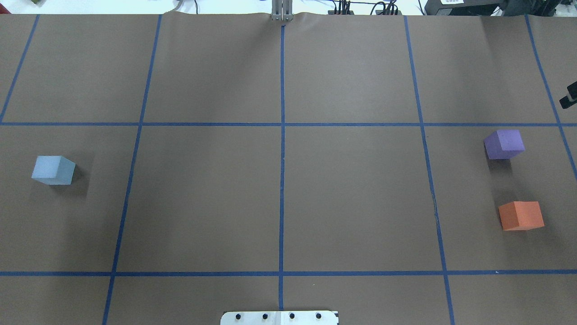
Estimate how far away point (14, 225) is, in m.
0.79
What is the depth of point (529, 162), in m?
0.86
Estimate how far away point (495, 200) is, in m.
0.83
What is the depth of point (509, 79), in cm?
96.9
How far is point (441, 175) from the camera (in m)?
0.85
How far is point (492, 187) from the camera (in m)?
0.84
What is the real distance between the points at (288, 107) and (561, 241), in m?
0.79
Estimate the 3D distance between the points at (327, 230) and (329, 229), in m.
0.004
